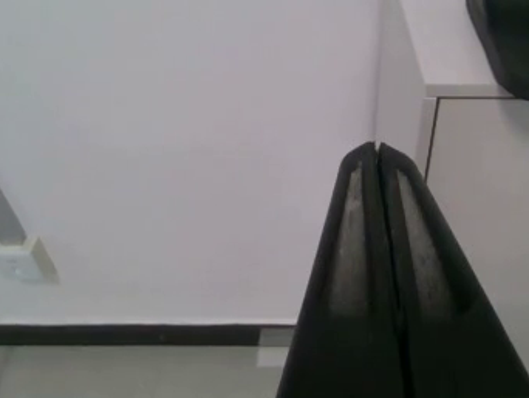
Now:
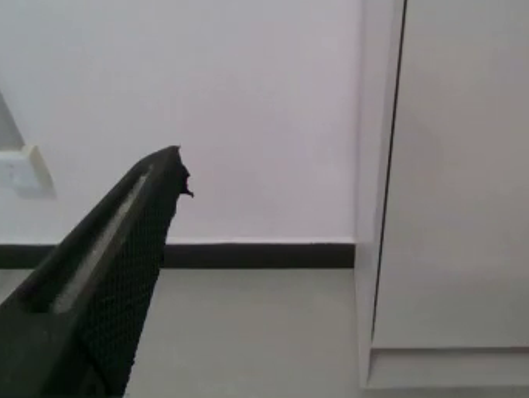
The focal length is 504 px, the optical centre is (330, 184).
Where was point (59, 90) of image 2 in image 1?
[61, 190]
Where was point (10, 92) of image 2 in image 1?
[10, 192]
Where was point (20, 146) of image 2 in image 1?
[22, 240]
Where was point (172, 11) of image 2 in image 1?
[176, 121]
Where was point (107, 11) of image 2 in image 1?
[109, 121]
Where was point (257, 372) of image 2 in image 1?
out of view
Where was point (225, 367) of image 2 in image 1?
out of view
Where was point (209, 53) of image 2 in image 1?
[215, 158]
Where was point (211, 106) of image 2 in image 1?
[216, 205]
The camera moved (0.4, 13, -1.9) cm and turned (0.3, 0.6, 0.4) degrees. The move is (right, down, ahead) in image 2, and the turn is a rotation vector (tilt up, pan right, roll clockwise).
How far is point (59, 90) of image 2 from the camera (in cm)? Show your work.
Match in image 1: (61, 190)
Lens distortion: small
Corrected for the turn = (61, 190) rotated by (-0.3, -0.6, -0.4) degrees = (54, 195)
Parallax in y = 195 - 90 = 105 px
Pixels from centre = 195 - 184 = 11 px
Depth = (focal length * move down - pixels from centre * move ahead) / parallax = (504 * 13 - 11 * (-1.9)) / 105 = (6552 - (-20.9)) / 105 = 6572.9 / 105 = 62.6 cm
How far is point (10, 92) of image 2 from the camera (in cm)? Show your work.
Match in image 1: (10, 192)
Lens distortion: small
Corrected for the turn = (10, 192) rotated by (-0.3, -0.6, -0.4) degrees = (3, 197)
Parallax in y = 197 - 92 = 105 px
Pixels from centre = 197 - 184 = 13 px
Depth = (focal length * move down - pixels from centre * move ahead) / parallax = (504 * 13 - 13 * (-1.9)) / 105 = (6552 - (-24.7)) / 105 = 6576.7 / 105 = 62.6 cm
